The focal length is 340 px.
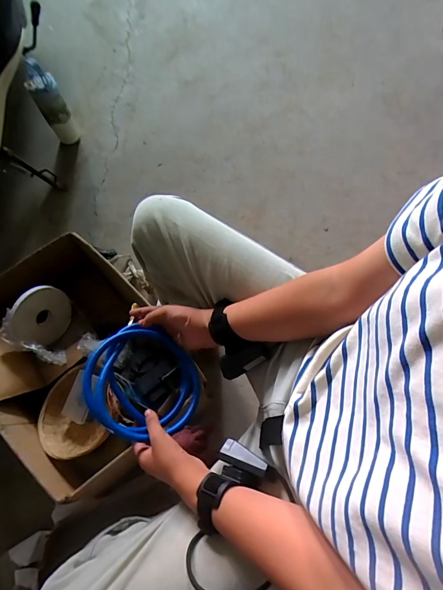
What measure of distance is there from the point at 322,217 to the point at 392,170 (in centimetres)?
30.7

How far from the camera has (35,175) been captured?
115.4 centimetres

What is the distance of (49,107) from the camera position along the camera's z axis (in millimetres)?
1142

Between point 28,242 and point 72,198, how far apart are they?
21.1cm

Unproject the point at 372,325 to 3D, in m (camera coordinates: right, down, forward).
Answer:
(0.125, 0.025, 0.281)

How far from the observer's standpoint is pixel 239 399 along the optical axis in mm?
877

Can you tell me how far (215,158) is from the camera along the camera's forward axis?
117.9cm

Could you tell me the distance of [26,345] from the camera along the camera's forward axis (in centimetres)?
82.0

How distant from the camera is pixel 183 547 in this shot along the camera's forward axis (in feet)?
1.278

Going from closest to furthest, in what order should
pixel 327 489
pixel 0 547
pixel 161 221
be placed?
pixel 327 489, pixel 161 221, pixel 0 547

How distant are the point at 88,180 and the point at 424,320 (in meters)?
1.235

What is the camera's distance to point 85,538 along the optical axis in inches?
29.49

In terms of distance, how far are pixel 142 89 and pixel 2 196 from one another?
0.707 metres

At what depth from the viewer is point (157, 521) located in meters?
0.432

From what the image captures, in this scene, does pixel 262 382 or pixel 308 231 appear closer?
pixel 262 382

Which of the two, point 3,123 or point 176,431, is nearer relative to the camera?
point 176,431

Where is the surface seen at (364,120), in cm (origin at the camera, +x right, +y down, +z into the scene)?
(50.6, -61.8, 120.4)

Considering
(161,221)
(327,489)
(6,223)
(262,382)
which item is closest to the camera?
(327,489)

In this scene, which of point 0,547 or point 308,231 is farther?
point 308,231

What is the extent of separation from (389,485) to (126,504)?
76.7 cm

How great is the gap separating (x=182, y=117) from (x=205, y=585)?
141.2 centimetres

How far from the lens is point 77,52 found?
133.3 centimetres

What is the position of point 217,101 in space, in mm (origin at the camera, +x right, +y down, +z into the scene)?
(-15, -782, 1375)
